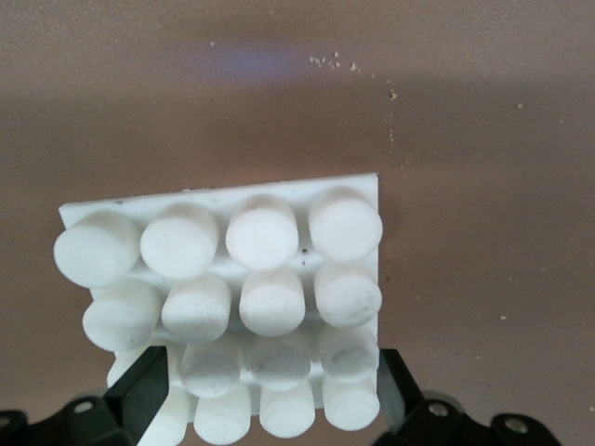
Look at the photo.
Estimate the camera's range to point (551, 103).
6 inches
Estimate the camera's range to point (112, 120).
5 inches
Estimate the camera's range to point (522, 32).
5 inches
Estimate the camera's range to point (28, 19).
5 inches
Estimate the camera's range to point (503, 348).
8 inches
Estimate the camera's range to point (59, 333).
7 inches
